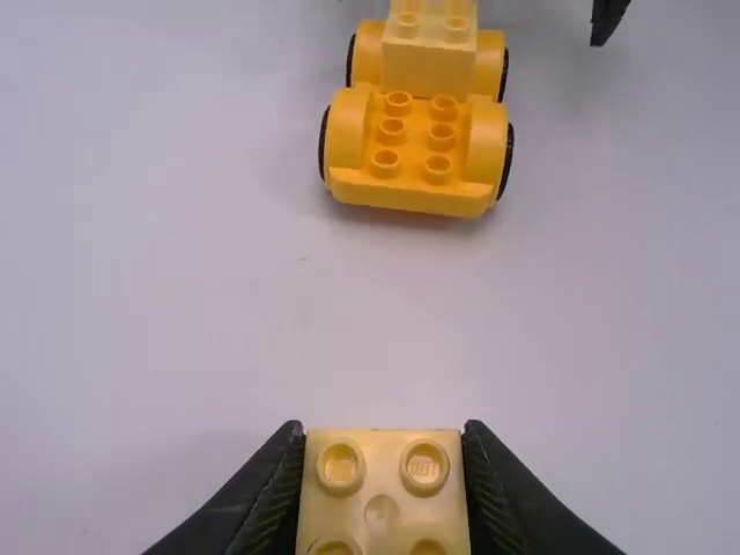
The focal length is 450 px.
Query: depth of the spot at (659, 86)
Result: approx. 8.2 inches
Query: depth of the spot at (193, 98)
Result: approx. 7.6 inches
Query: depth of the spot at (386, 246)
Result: approx. 5.9 inches
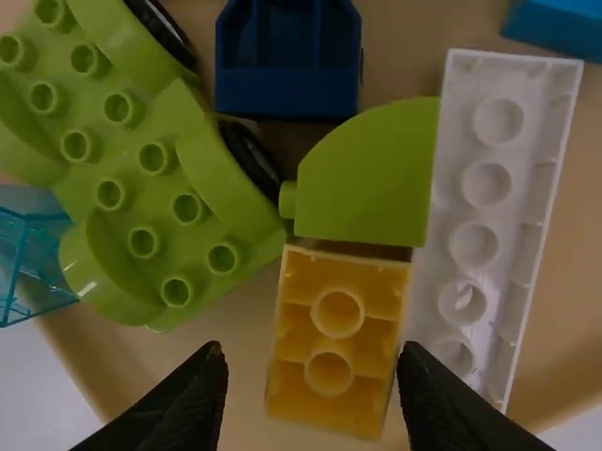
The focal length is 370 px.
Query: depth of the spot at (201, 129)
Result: approx. 3.5 inches
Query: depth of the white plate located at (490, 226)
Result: approx. 3.8 inches
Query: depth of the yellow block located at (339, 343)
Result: approx. 3.2 inches
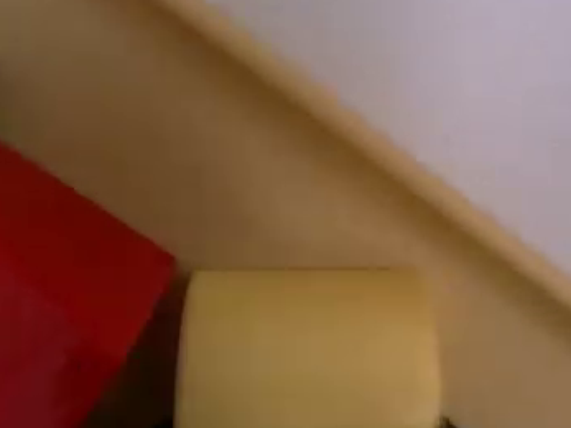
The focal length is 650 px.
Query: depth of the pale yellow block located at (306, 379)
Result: approx. 3.0 inches
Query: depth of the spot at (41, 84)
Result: approx. 3.4 inches
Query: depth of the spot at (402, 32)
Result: approx. 3.4 inches
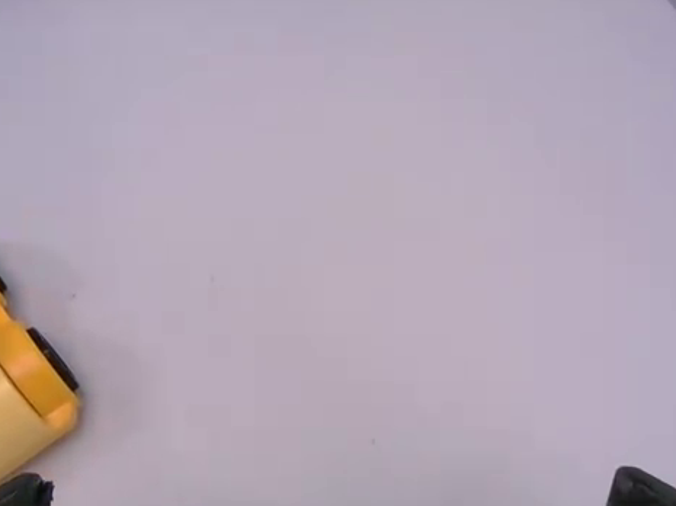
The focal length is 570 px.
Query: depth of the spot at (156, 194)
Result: approx. 9.8 inches
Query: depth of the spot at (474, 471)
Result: approx. 8.5 inches
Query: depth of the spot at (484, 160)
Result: approx. 11.6 inches
